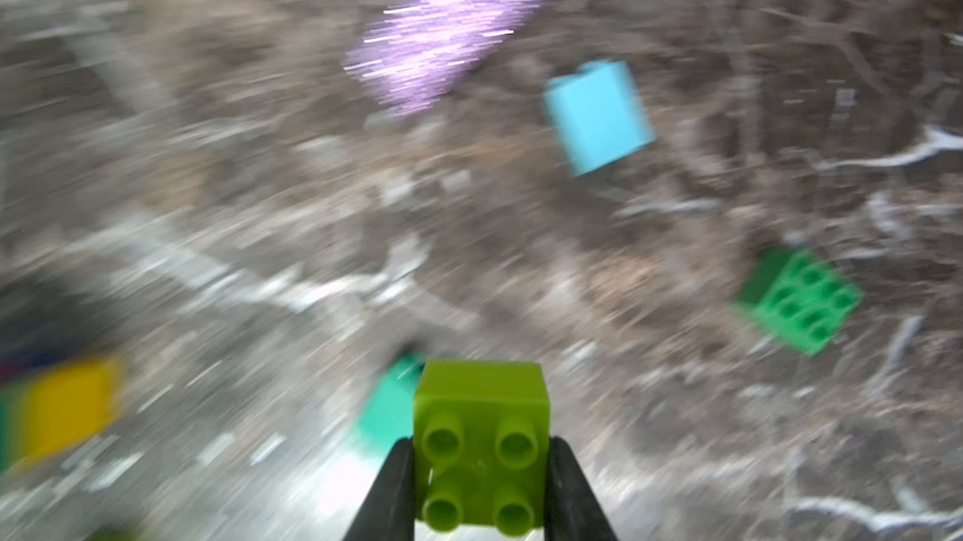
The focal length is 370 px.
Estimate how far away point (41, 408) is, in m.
0.17
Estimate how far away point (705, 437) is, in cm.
18.5
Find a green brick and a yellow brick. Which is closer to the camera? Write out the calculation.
Green brick: pixel (482, 405), depth ≈ 8.6 cm
Yellow brick: pixel (67, 405), depth ≈ 18.3 cm
Compare the depths: 8.6 < 18.3
Closer to the camera: green brick
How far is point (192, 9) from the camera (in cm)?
20.0
